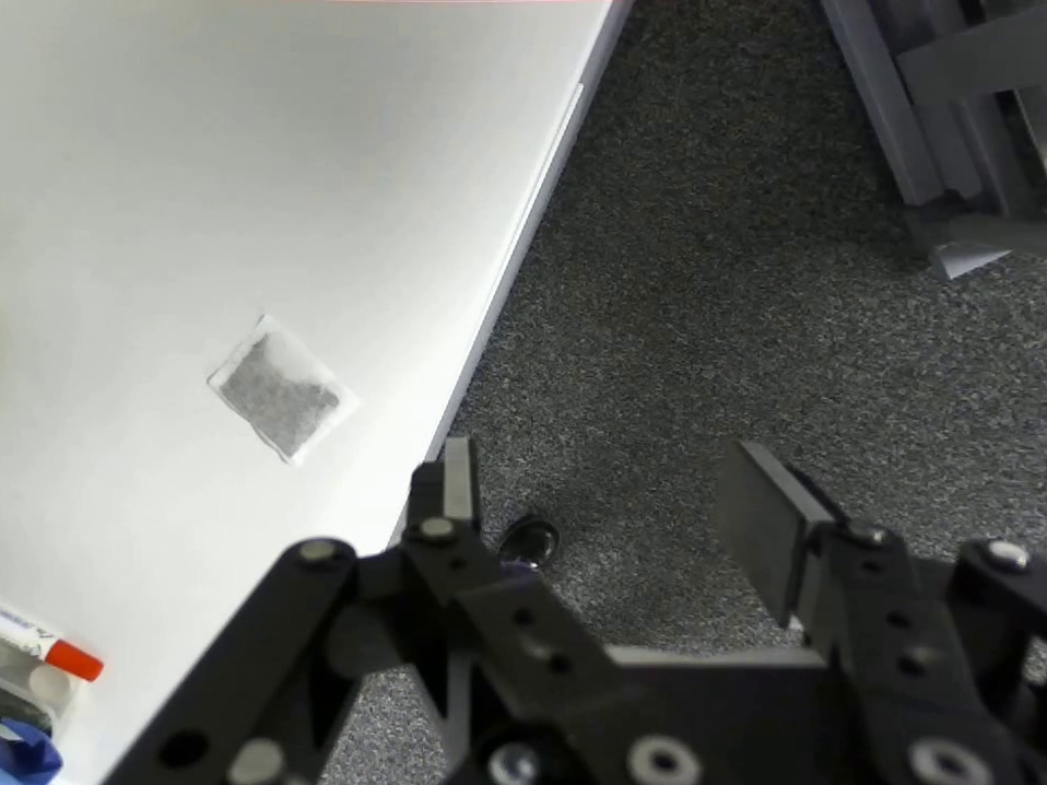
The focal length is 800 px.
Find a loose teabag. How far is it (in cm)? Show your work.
Pixel: (282, 391)
Opposite edges: (237, 347), (327, 435)
Size in pixels = √((327 − 237)² + (435 − 347)²) = 126 px
Actual size ≈ 7.7 cm
Distance from the camera = focal length × actual size ÷ size in pixels = 800 × 7.7 ÷ 126 = 48.9 cm
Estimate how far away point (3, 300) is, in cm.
50.6
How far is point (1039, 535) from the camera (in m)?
1.45
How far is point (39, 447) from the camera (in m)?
0.53
